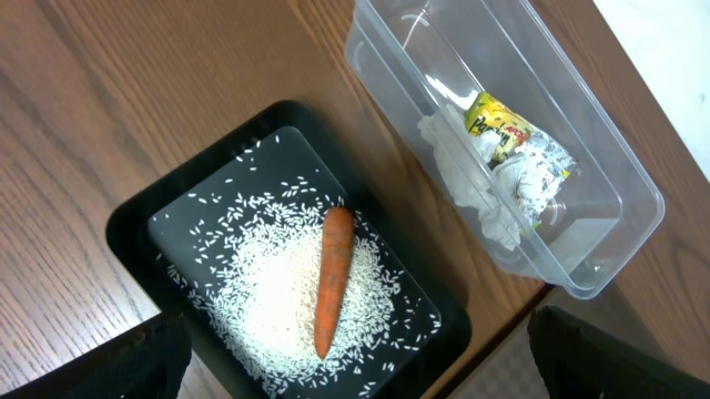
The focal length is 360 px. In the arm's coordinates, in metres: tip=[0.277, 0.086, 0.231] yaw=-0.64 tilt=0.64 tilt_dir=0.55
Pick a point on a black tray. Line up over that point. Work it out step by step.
Black tray: pixel (137, 227)
Going straight down, the gripper lands at: (285, 270)
Gap right in the image ≈ -0.123 m
Gap up in the image ≈ 0.036 m
Image right, in the arm's axes = (cos(yaw), sin(yaw)) = (cos(-0.64), sin(-0.64)) = (0.802, -0.597)
Image up, in the arm's axes = (-sin(yaw), cos(yaw)) = (0.597, 0.802)
Move = gap right · image right + gap up · image up = -0.123 · (0.802, -0.597) + 0.036 · (0.597, 0.802) = (-0.077, 0.102) m
Goal = tip + move = (0.277, 0.086) + (-0.077, 0.102) = (0.200, 0.188) m
Distance to move = √((-0.077)² + 0.102²) = 0.128 m
Lined up to begin with (within 0.02 m)? 0.128 ≥ 0.02, so no
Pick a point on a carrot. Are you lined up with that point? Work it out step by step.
Carrot: pixel (338, 225)
Going straight down, the gripper lands at: (285, 270)
Gap right in the image ≈ 0.042 m
Gap up in the image ≈ 0.040 m
Image right, in the arm's axes = (cos(yaw), sin(yaw)) = (cos(-0.64), sin(-0.64)) = (0.802, -0.597)
Image up, in the arm's axes = (-sin(yaw), cos(yaw)) = (0.597, 0.802)
Move = gap right · image right + gap up · image up = 0.042 · (0.802, -0.597) + 0.040 · (0.597, 0.802) = (0.058, 0.007) m
Goal = tip + move = (0.277, 0.086) + (0.058, 0.007) = (0.335, 0.093) m
Distance to move = √(0.058² + 0.007²) = 0.058 m
Lined up (within 0.02 m)? 0.058 ≥ 0.02, so no
